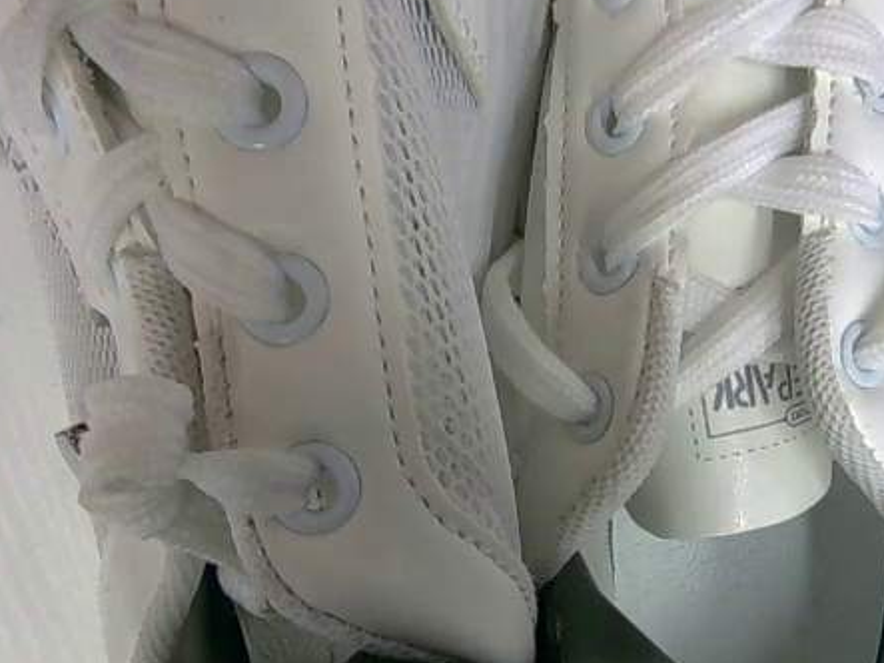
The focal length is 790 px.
The camera depth at the white sneaker at pixel <761, 158> is 94 mm.
To bring the tool in line with the white sneaker at pixel <761, 158>, nudge it right.
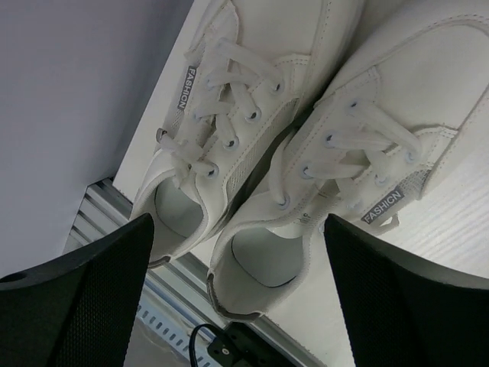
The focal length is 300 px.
The camera depth at the white sneaker at pixel <401, 115> is 150 mm.
To bring the tool in line with the white sneaker at pixel <401, 115>, nudge it right.
